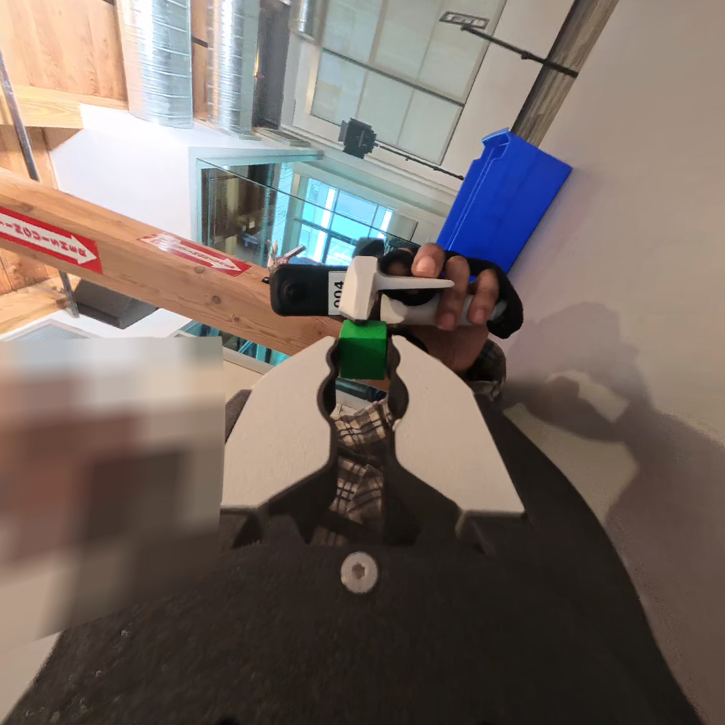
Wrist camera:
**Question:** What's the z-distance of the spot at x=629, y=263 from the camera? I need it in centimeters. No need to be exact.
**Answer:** 24 cm

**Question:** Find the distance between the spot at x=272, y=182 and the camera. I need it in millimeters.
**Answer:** 3969 mm

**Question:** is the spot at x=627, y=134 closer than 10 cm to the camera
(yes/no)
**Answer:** no

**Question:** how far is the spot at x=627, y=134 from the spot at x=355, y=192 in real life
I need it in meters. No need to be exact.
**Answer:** 4.90 m

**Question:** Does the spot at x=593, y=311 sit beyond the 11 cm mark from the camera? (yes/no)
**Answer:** yes

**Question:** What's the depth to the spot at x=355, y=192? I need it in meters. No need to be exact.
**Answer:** 4.60 m

